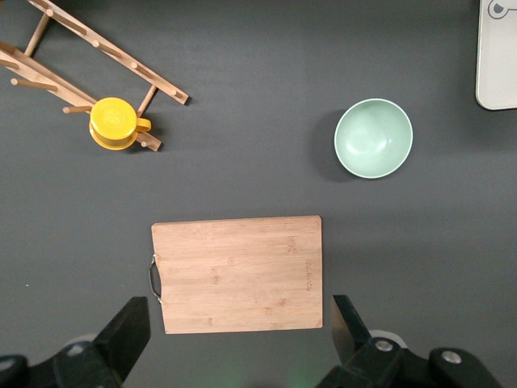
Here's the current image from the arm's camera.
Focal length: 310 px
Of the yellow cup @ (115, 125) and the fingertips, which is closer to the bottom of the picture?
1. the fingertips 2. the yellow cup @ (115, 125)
1
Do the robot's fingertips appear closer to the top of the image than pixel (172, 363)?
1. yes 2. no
1
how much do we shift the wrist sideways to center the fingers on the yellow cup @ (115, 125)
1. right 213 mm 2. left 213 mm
2
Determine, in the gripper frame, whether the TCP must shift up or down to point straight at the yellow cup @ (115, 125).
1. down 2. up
2
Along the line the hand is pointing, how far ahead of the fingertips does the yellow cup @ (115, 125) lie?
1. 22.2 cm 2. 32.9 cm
2
